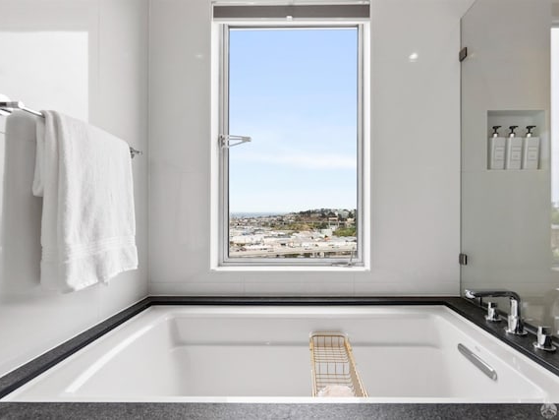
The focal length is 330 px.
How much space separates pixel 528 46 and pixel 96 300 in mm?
1841

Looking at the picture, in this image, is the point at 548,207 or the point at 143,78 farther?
the point at 143,78

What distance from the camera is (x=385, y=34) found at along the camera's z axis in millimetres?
1636

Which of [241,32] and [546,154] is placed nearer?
[546,154]

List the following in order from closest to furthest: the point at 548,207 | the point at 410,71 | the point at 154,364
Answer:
the point at 548,207
the point at 154,364
the point at 410,71

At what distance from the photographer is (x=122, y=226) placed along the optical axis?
1.22 meters

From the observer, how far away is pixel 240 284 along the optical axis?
1685 mm

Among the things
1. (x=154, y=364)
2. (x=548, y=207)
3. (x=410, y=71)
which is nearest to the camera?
(x=548, y=207)

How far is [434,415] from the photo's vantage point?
2.32 feet

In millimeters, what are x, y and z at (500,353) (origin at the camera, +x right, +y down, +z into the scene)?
(734, 476, 1061)

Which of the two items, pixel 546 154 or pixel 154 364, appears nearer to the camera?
pixel 546 154

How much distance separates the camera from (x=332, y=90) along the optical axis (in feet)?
6.01

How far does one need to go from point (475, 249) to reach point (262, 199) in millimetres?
1105

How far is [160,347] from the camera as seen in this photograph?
1388 millimetres

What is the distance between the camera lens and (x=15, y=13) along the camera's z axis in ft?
3.01

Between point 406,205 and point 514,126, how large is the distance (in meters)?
0.56

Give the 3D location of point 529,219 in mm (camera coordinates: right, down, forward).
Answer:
(915, 36, 1167)

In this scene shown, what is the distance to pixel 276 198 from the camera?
73.5 inches

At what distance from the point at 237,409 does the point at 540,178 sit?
1209 mm

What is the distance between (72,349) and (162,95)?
1.20 meters

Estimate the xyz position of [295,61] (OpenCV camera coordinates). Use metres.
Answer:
(0.09, -0.83, 1.84)

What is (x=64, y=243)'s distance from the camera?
909mm

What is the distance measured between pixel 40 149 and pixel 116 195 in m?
0.30
